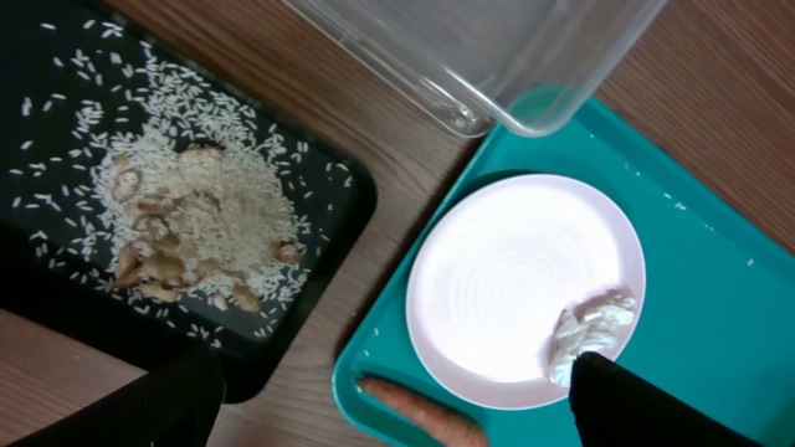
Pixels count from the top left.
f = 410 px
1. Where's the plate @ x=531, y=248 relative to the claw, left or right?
Right
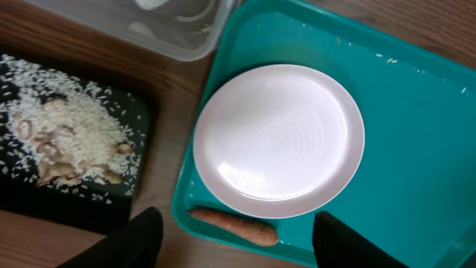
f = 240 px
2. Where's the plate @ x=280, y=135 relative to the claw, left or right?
Right
